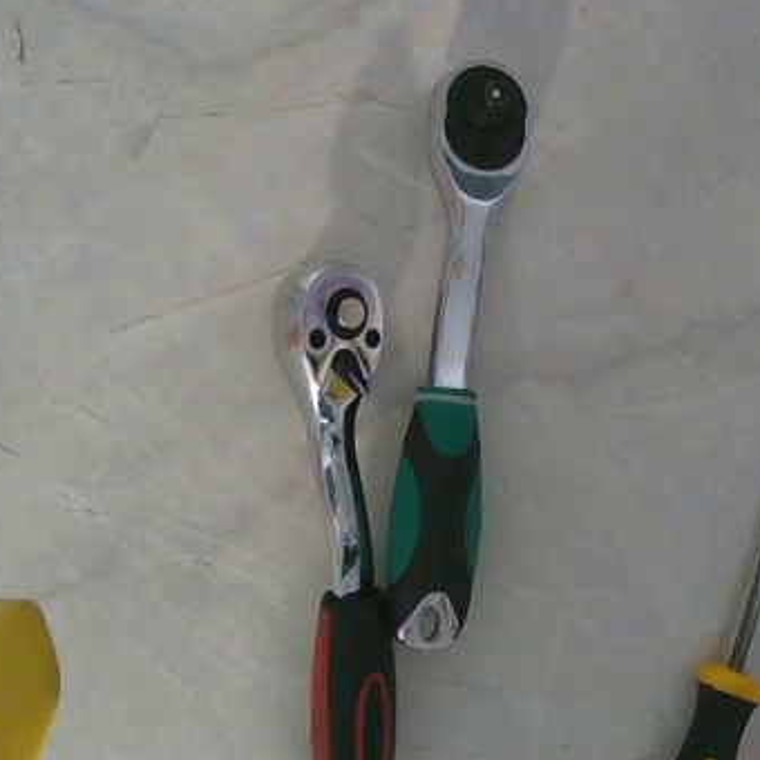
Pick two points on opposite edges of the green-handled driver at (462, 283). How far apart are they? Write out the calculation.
Real size ≈ 15.1 cm
Opposite edges: (427, 649), (484, 64)
Apparent size = √((484 - 427)² + (649 - 64)²) = 588 px
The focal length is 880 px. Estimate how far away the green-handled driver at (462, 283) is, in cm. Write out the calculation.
Distance from the camera = focal length × real size / apparent size = 880 × 15.1 / 588 = 22.6 cm
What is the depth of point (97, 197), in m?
0.235
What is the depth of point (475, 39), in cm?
25.0
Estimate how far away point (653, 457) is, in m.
0.244
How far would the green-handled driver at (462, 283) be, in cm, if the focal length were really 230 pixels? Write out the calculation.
Distance from the camera = focal length × real size / apparent size = 230 × 15.1 / 588 = 5.9 cm
